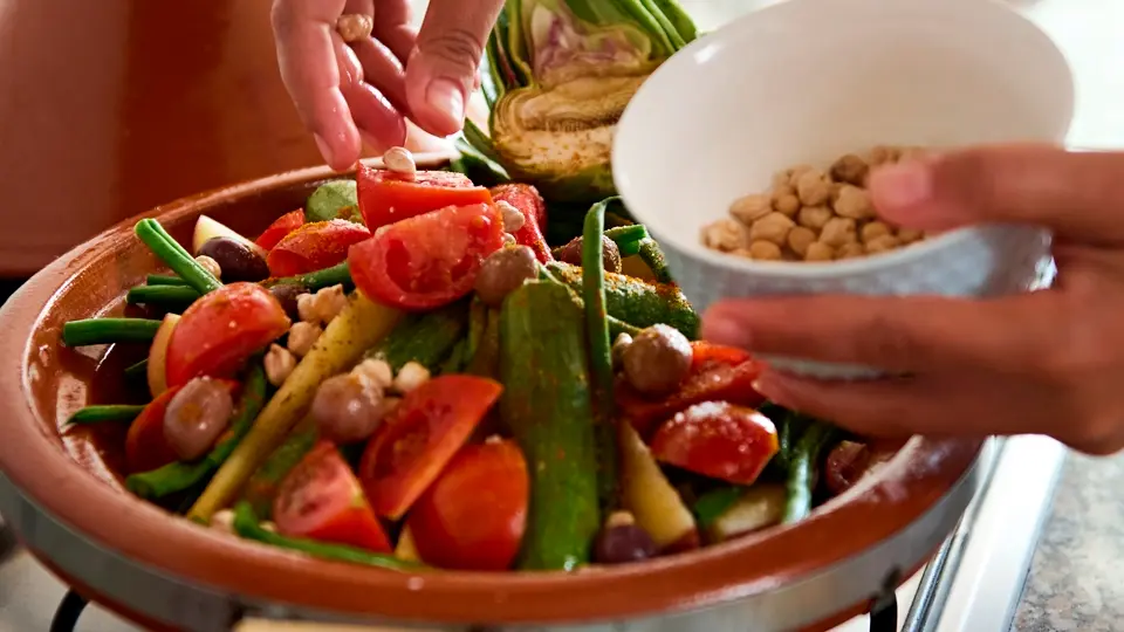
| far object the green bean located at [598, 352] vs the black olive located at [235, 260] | the black olive |
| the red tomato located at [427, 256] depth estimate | 451 millimetres |
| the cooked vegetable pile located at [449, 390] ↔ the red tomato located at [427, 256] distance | 49 millimetres |
